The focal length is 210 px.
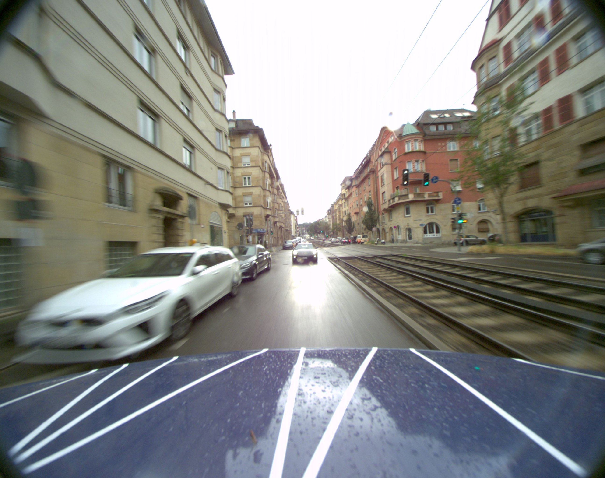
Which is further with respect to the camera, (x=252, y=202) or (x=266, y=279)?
(x=252, y=202)

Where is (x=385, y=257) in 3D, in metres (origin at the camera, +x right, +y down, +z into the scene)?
(6.45, 1.30, 16.78)

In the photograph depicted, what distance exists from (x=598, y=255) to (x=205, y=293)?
14.5 metres

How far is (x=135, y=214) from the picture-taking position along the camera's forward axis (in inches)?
331

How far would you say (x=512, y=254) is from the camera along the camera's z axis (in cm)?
1216

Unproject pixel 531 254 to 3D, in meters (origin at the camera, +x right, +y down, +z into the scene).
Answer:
(12.24, 0.72, 11.44)

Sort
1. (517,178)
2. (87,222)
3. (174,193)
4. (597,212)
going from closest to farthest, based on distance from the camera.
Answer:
(87,222) < (174,193) < (597,212) < (517,178)

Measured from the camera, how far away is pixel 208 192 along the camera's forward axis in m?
15.0

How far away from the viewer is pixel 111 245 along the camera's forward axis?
7.49 meters

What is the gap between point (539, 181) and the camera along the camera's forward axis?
14.8 m

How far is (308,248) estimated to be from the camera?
1705 centimetres

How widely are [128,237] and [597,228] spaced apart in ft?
78.1

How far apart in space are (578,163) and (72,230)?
24.0 m

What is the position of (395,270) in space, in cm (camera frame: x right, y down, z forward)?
(462, 145, 1064)

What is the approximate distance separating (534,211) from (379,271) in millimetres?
13966

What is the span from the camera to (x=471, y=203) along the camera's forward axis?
111 feet

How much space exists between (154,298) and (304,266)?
36.2 ft

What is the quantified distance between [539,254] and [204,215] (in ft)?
63.5

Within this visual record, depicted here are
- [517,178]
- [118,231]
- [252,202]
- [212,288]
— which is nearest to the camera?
[212,288]

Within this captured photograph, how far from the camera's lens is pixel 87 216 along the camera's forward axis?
650cm

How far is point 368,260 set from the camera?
51.9ft

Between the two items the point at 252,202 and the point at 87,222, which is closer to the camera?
the point at 87,222

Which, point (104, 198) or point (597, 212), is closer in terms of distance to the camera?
point (104, 198)
